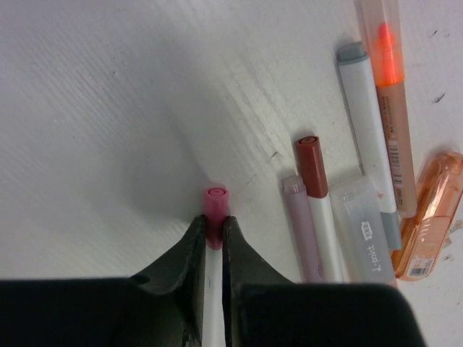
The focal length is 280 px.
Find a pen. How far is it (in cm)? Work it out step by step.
Location: (354, 63)
Edge pixels: (358, 149), (384, 144)
Apparent size = √((384 − 358)² + (149 − 144)²) = 26 px
True size ≈ 1.2 cm
Depth = focal length × true size / apparent size = 280 × 1.2 / 26 = 12.9 cm
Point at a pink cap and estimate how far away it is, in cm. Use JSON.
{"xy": [215, 196], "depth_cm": 13.6}
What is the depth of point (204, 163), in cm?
13.6
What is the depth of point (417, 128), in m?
0.148
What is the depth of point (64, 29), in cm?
10.6
